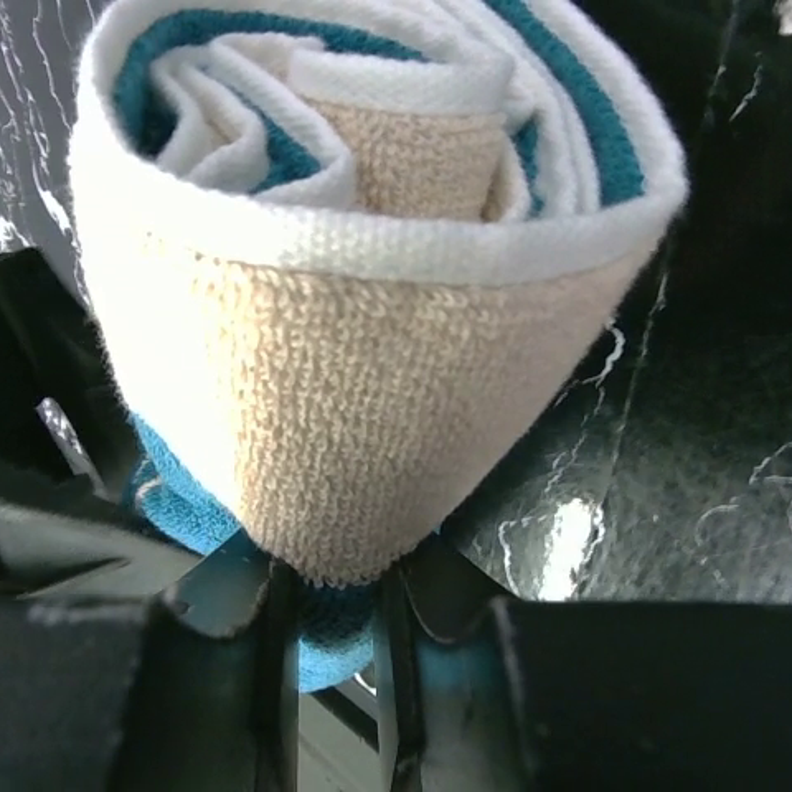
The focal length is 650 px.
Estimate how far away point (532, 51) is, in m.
0.086
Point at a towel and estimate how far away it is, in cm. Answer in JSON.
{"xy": [367, 218], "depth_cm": 5.9}
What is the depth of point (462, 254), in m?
0.060
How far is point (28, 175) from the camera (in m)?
0.305
